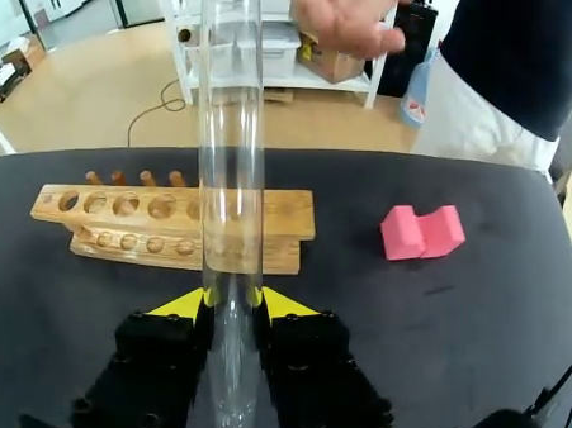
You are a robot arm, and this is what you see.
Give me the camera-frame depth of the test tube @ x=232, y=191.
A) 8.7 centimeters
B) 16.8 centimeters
A
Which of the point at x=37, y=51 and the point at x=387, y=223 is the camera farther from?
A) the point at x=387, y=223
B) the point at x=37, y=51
B
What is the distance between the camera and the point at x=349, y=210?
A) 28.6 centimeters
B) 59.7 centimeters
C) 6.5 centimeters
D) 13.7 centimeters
A
